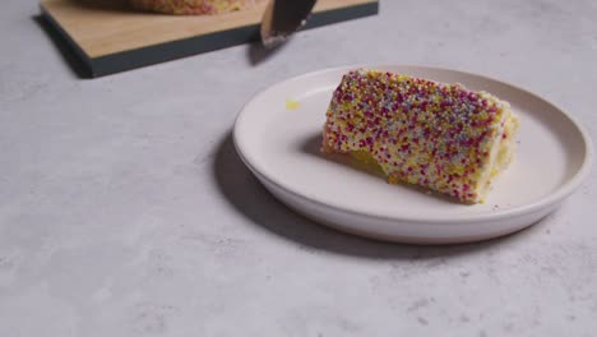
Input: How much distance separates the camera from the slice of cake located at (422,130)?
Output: About 22.5 in.
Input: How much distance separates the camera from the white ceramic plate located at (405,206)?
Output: About 22.1 in.
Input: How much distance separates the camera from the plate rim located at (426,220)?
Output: About 20.4 in.
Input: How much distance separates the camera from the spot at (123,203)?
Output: About 23.4 in.
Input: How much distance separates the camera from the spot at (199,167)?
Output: About 24.9 in.
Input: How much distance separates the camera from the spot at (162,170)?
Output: About 24.8 in.
